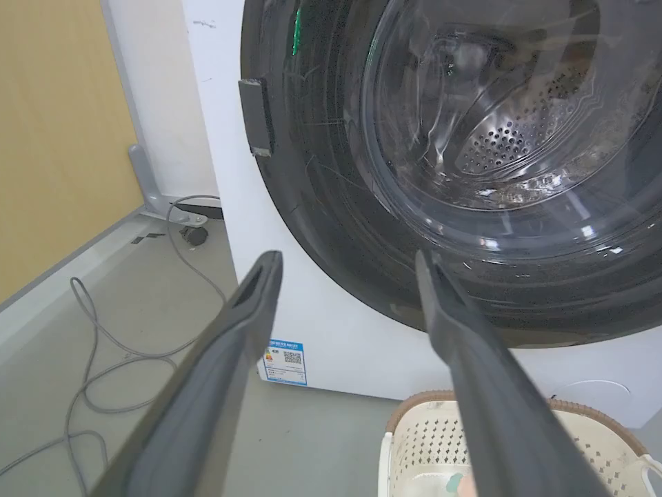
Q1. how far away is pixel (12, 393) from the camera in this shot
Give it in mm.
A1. 621

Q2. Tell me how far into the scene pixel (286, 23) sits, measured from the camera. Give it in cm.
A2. 24.6

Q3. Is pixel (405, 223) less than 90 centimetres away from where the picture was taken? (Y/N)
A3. Y.

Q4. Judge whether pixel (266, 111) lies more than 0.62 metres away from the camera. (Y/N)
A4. N.

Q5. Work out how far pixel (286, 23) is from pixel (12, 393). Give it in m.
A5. 0.783

